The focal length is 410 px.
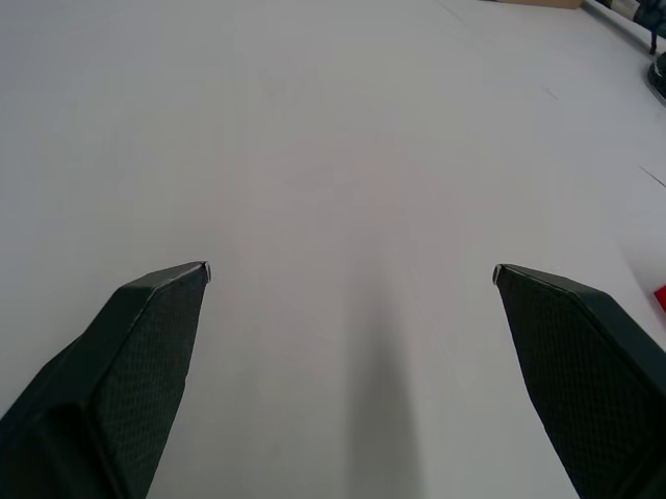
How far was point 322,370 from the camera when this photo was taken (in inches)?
4.91

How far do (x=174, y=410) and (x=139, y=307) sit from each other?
2.3 cm

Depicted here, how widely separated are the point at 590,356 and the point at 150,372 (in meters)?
0.07

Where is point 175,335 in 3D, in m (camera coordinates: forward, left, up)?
(0.080, 0.030, -0.017)

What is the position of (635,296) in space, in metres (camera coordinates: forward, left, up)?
(0.183, -0.138, -0.023)

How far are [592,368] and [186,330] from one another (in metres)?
0.07

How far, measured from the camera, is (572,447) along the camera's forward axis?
6.9 centimetres

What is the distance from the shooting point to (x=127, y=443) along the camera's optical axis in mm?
61

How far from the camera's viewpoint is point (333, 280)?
149mm

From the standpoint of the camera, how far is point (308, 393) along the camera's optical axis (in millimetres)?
119

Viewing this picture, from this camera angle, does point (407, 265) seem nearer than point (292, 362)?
No

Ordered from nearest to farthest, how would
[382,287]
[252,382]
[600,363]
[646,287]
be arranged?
[600,363] < [252,382] < [382,287] < [646,287]

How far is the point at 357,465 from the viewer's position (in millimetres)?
109

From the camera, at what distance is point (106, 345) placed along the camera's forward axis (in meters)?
0.06

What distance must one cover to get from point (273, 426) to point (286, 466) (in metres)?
0.01

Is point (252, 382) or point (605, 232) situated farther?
point (605, 232)

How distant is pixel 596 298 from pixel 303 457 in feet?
0.26

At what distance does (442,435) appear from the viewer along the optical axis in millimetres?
120

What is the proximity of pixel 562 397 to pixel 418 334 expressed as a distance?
7.1 centimetres

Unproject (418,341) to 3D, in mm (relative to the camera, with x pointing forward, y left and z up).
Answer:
(140, -31, -32)

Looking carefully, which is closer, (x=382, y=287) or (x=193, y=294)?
(x=193, y=294)

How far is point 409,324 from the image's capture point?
144 millimetres

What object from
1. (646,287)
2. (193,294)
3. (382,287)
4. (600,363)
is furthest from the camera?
(646,287)
